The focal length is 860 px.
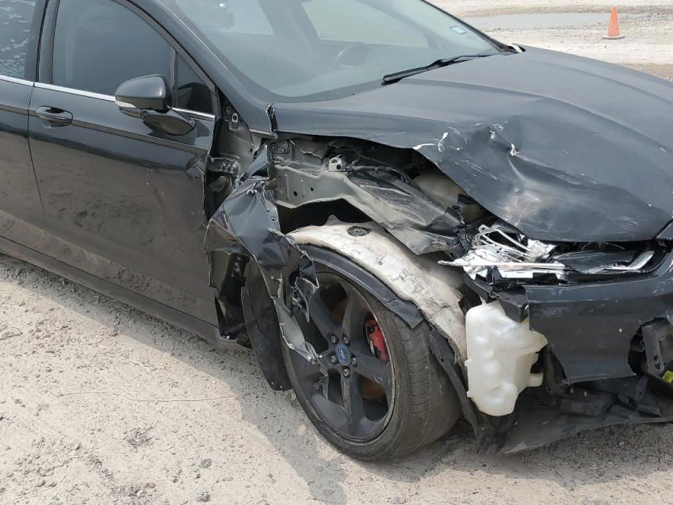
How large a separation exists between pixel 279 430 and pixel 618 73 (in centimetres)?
210

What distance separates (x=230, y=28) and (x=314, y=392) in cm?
155

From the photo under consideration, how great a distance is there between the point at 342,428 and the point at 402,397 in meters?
0.39

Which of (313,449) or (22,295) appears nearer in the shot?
(313,449)

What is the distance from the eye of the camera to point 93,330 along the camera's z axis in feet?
14.4

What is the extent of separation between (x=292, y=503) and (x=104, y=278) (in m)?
1.58

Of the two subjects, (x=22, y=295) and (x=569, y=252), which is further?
(x=22, y=295)

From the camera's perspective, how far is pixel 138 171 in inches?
141

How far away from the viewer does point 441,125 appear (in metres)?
2.90

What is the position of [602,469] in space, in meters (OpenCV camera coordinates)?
(0.91, 0.74, 3.01)

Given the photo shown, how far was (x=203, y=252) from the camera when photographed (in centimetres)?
343

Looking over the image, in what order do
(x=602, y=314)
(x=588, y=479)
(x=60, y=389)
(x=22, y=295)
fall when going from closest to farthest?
(x=602, y=314), (x=588, y=479), (x=60, y=389), (x=22, y=295)

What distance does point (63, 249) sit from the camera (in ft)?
13.8

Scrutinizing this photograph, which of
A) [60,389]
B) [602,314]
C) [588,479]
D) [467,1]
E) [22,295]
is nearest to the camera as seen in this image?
[602,314]

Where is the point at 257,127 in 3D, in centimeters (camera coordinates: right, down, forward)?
(-30, -47, 321)

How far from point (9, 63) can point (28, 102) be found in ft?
1.22

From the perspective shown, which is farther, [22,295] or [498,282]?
[22,295]

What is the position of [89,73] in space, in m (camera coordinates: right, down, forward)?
(-1.12, -0.81, 3.86)

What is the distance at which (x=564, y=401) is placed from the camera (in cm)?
279

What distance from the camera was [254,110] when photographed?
10.6ft

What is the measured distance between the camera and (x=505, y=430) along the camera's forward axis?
2882 millimetres

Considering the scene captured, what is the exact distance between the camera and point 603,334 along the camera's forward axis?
2544 mm

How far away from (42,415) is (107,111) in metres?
1.32
